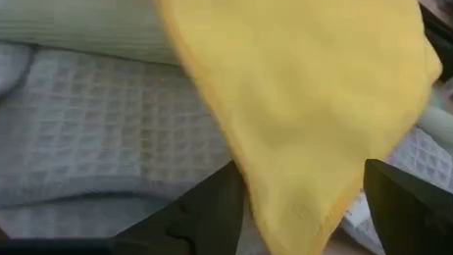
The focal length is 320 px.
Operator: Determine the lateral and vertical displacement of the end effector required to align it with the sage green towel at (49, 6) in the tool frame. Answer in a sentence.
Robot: Jog 10.5 cm left and 5.2 cm up.
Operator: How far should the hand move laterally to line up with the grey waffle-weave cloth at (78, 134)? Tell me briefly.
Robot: Roughly 8.0 cm left for the grey waffle-weave cloth at (78, 134).
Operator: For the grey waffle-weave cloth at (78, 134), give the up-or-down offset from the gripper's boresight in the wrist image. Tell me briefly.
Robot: About 0.9 cm up.
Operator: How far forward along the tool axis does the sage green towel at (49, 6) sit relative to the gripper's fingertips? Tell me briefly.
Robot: Around 4.4 cm forward.
